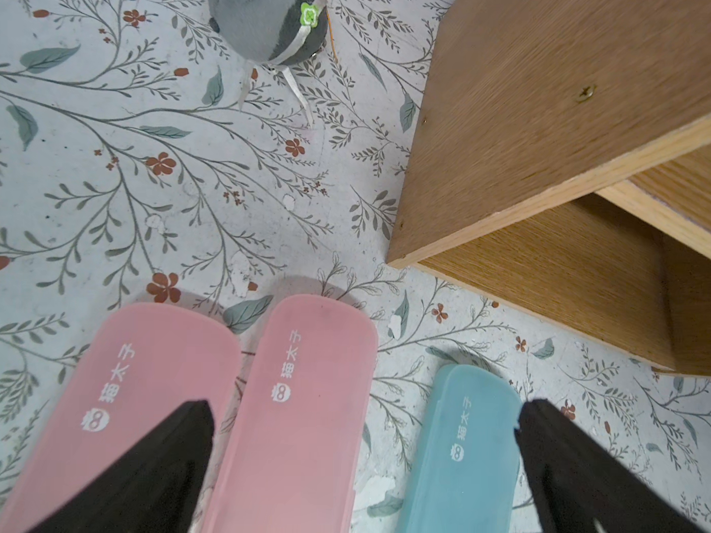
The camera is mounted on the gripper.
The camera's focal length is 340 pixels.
Q: can u tell if the frosted pink pencil case at pixel x=284, y=487 is left or right of gripper
A: Left, judging by the image.
Q: What side-to-side motion aligns the claw with the teal case at pixel x=467, y=455, in cm?
A: 6.5 centimetres right.
Q: Identify whether the end effector should move up or down in the wrist image to point at the frosted pink pencil case at pixel x=284, y=487.
A: Down from the camera's view.
